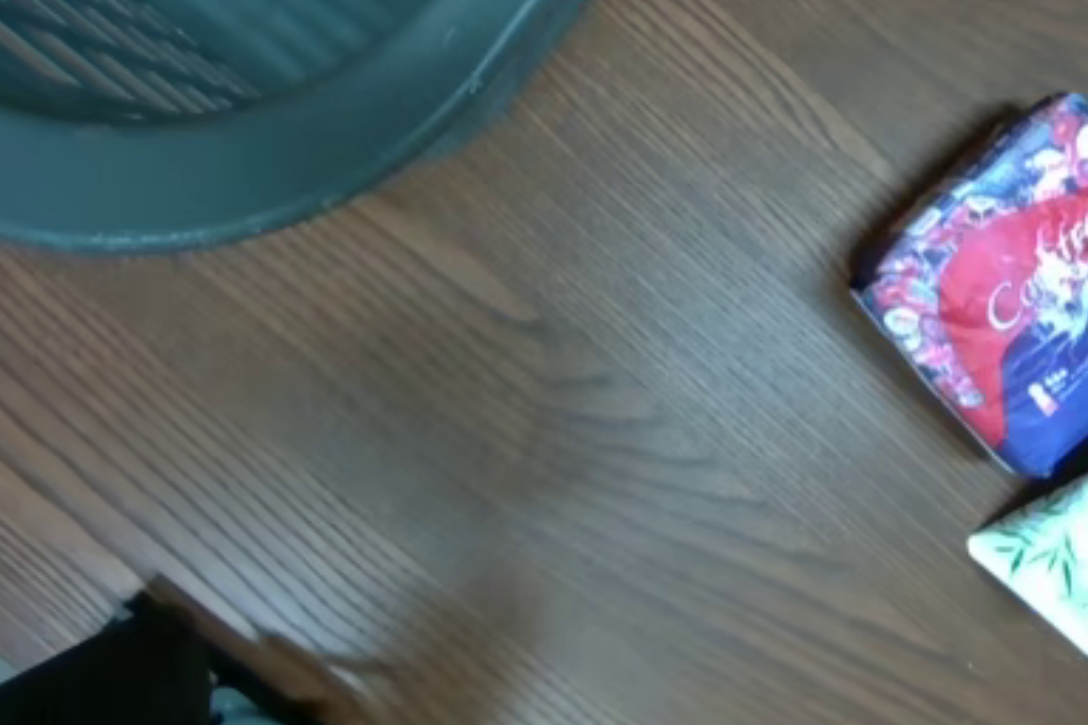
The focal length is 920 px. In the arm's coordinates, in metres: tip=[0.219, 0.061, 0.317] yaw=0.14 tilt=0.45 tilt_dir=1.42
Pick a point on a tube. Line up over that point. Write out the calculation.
Tube: at (1069, 553)
Where the gripper would land: (571, 392)
Offset right in the image ≈ 0.218 m
Offset up in the image ≈ -0.069 m
Image right, in the arm's axes = (cos(yaw), sin(yaw)) = (cos(0.14), sin(0.14)) = (0.990, 0.140)
Image up, in the arm's axes = (-sin(yaw), cos(yaw)) = (-0.140, 0.990)
Move = offset right × image right + offset up × image up = 0.218 × (0.990, 0.140) + (-0.069) × (-0.140, 0.990) = (0.225, -0.038) m
New position = tip + move = (0.219, 0.061) + (0.225, -0.038) = (0.444, 0.023) m
Length of the move = √(0.225² + (-0.038)²) = 0.228 m
Lined up before the move (within 0.02 m)? 0.228 ≥ 0.02, so no
